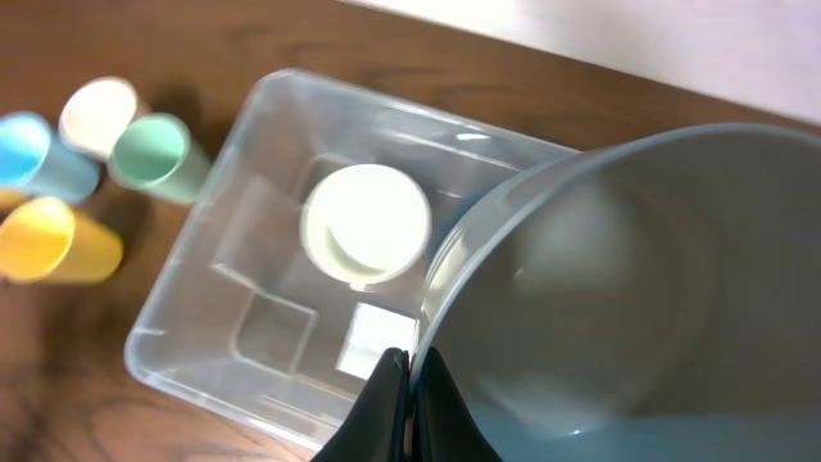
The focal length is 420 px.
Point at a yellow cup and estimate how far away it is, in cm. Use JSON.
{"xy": [49, 229], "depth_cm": 42.3}
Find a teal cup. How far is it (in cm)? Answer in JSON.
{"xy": [158, 162], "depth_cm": 45.5}
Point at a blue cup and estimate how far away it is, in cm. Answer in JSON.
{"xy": [44, 168], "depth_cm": 41.3}
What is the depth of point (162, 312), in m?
0.320
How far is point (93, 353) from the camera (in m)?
0.443
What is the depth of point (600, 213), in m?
0.135
